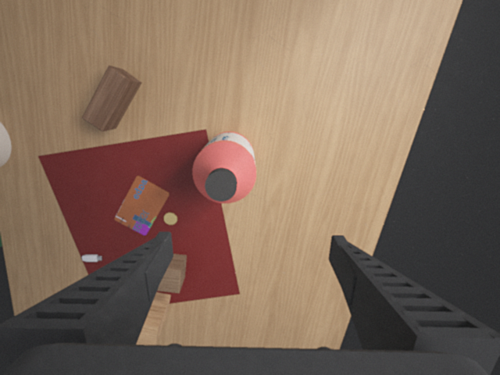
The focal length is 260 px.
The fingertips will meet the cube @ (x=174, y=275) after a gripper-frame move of 0.117 meters left, 0.184 meters down and 0.207 meters forward.
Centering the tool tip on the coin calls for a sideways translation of 0.128 meters left.
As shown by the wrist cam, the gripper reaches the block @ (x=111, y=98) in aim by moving up.
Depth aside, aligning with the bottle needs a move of 0.026 meters left and 0.007 meters up.
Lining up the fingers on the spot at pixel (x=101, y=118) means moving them 0.188 meters left and 0.045 meters up.
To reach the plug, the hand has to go left.
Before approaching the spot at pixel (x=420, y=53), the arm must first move 0.219 meters right and 0.123 meters up.
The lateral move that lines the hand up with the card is 0.171 meters left.
